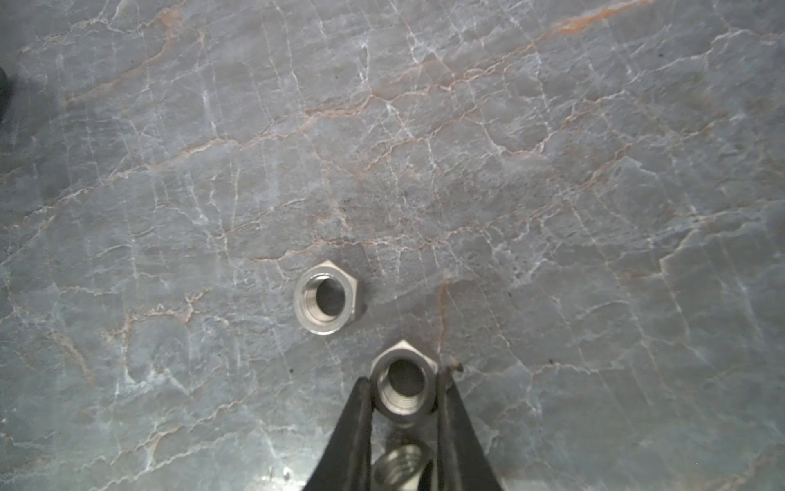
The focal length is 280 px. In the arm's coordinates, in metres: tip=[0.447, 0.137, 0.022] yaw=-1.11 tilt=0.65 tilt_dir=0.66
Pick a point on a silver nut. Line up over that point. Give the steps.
Silver nut: pixel (404, 353)
Where the gripper would land: (402, 392)
Error right in the picture ≈ 0.001 m
Error up in the picture ≈ 0.013 m
Picture right, in the arm's axes = (cos(yaw), sin(yaw)) = (cos(-1.11), sin(-1.11)) = (0.445, -0.896)
Picture up, in the arm's axes = (-sin(yaw), cos(yaw)) = (0.896, 0.445)
Move = error right × picture right + error up × picture up = 0.001 × (0.445, -0.896) + 0.013 × (0.896, 0.445) = (0.012, 0.005) m
New position = tip + move = (0.447, 0.137) + (0.012, 0.005) = (0.459, 0.142) m
Length of the move = √(0.012² + 0.005²) = 0.013 m
Lined up to begin with (within 0.02 m)? 0.013 < 0.02, so yes
